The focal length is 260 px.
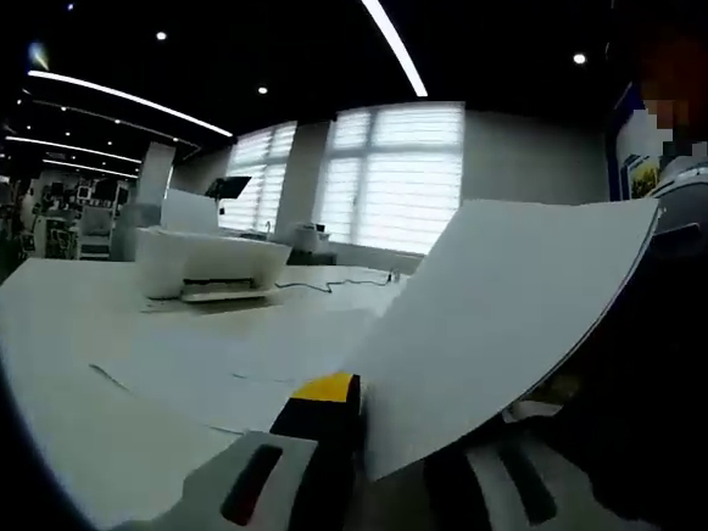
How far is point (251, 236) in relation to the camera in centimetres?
268.3

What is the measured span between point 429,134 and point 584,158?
1.752m

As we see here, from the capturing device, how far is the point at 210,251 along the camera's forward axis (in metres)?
0.531

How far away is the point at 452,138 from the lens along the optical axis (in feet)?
7.732

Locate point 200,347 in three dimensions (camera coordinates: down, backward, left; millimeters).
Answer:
(119, -312, 226)

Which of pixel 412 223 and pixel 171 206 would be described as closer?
pixel 171 206

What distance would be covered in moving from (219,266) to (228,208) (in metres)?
4.023

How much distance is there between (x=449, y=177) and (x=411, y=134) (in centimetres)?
69.1

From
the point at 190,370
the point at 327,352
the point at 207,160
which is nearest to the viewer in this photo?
the point at 190,370

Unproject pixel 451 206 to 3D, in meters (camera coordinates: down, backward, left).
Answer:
(-0.587, -2.373, -0.961)

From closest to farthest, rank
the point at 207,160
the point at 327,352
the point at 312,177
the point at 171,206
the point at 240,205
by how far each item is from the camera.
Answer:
the point at 327,352 → the point at 171,206 → the point at 312,177 → the point at 240,205 → the point at 207,160

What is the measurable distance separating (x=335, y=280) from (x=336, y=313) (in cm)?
55.6

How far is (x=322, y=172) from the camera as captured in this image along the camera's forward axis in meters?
3.083

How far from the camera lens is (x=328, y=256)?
2.786 m

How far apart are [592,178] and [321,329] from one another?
282.1cm

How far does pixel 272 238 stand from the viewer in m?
2.855

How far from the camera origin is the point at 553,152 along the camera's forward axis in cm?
180.6

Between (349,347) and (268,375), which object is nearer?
(268,375)

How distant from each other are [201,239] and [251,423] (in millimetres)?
424

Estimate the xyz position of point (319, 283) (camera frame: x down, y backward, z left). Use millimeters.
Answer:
(74, -1070, 143)

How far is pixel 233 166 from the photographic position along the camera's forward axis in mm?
4071

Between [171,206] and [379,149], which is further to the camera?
[379,149]

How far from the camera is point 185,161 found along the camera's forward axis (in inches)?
205.26
